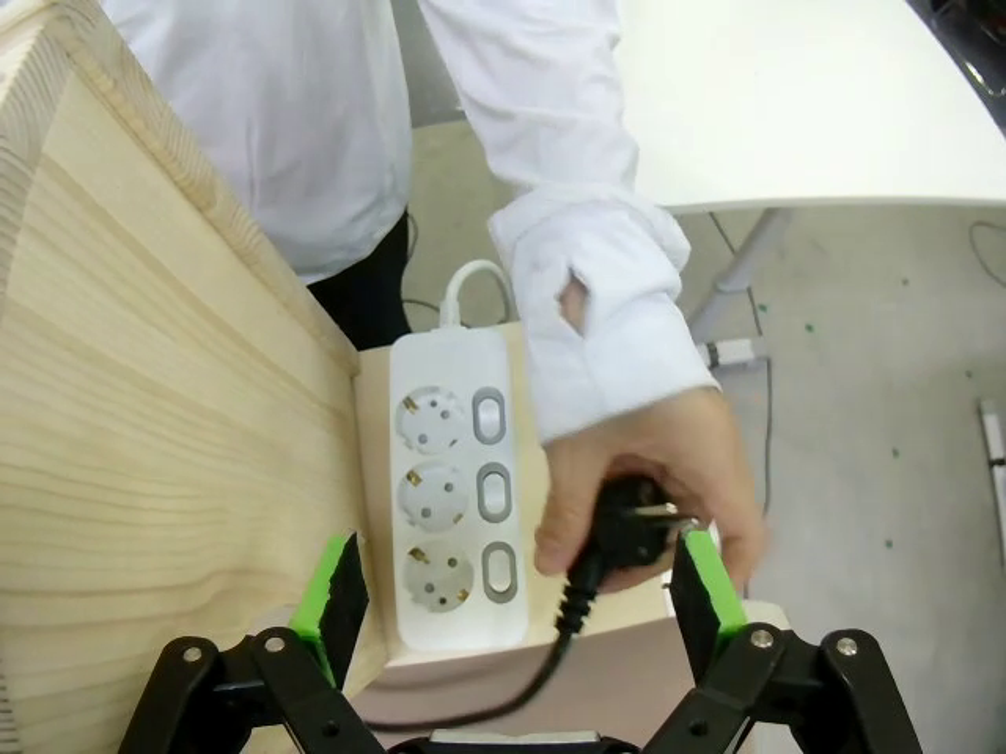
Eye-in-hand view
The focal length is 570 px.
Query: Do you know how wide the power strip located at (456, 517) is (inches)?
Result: 2.7 in
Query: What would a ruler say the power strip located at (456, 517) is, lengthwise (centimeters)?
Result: 17.6 cm
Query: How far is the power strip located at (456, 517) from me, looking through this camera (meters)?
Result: 0.294 m
